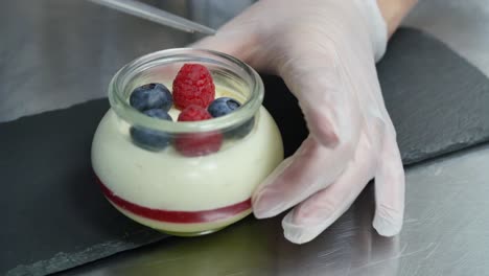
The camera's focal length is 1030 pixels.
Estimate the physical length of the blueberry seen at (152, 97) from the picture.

roughly 0.018 metres

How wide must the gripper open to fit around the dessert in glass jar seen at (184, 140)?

roughly 0.080 metres

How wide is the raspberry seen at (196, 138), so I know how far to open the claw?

roughly 0.020 metres

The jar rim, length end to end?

roughly 0.065 metres

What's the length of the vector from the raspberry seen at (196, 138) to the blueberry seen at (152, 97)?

roughly 0.032 metres

